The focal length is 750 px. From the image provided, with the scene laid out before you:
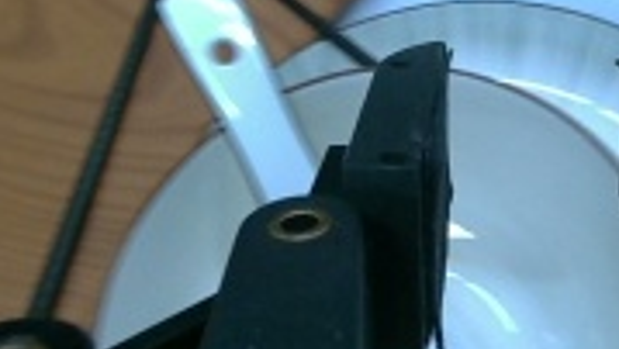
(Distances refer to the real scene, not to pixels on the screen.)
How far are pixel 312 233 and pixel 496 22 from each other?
18.1 centimetres

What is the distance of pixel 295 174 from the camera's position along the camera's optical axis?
6.83 inches

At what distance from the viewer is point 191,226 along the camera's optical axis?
0.174 meters

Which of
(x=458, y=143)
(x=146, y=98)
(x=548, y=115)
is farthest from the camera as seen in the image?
(x=146, y=98)

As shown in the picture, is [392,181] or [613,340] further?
[613,340]

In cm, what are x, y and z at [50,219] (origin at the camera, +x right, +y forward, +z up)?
(-7.8, 25.9, -1.3)

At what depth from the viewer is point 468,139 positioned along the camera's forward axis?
18.2 cm

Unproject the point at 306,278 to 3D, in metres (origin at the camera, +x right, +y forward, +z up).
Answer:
(0.000, 0.067, -0.009)

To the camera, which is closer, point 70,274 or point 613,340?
point 613,340

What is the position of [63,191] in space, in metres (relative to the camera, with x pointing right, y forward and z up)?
(-0.076, 0.263, -0.004)

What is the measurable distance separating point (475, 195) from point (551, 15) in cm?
7.5

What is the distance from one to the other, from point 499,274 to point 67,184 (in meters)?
0.144

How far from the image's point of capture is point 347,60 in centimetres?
23.8

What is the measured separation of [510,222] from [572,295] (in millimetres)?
23

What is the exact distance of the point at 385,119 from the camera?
8.4 centimetres

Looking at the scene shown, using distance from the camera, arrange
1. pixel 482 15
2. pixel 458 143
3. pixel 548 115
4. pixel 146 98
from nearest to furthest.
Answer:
pixel 548 115 → pixel 458 143 → pixel 482 15 → pixel 146 98

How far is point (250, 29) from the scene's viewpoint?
174 mm

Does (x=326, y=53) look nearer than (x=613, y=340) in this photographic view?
No

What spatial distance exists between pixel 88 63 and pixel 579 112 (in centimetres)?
17.4

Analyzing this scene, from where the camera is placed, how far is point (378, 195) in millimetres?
76

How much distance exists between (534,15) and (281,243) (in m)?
0.185

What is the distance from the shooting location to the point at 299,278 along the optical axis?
0.220ft

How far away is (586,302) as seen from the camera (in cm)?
17.6
